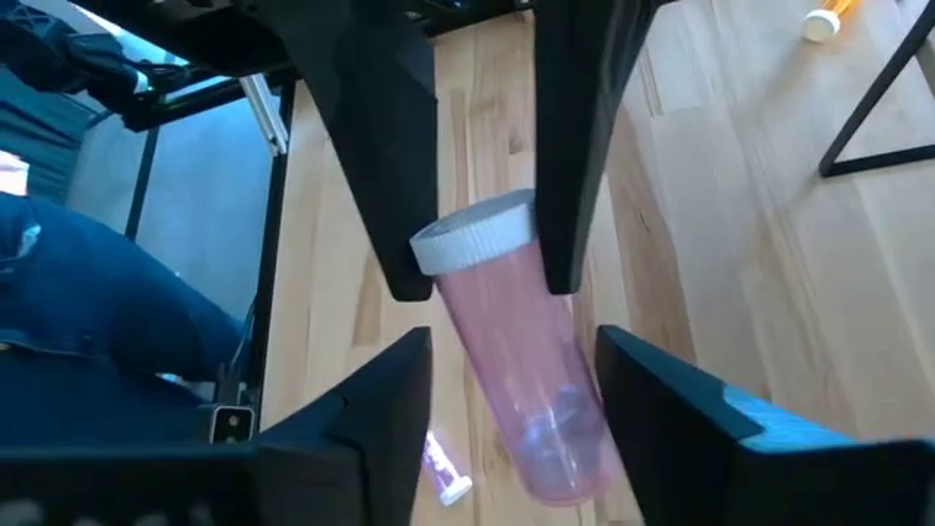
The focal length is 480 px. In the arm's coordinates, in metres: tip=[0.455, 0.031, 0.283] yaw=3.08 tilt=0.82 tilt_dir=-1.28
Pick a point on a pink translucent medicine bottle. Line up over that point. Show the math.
Pink translucent medicine bottle: pixel (519, 371)
Spot straight below the gripper: (522, 344)
Offset right in the image ≈ -0.001 m
Offset up in the image ≈ -0.007 m
Image right, in the arm's axes = (cos(yaw), sin(yaw)) = (cos(3.08), sin(3.08)) = (-0.998, 0.062)
Image up, in the arm's axes = (-sin(yaw), cos(yaw)) = (-0.062, -0.998)
Move = offset right × image right + offset up × image up = -0.001 × (-0.998, 0.062) + (-0.007) × (-0.062, -0.998) = (0.001, 0.007) m
Target = tip + move = (0.455, 0.031) + (0.001, 0.007) = (0.456, 0.038) m
Distance to move = √(0.001² + 0.007²) = 0.007 m
Lined up to begin with (within 0.02 m)? 0.007 < 0.02, so yes
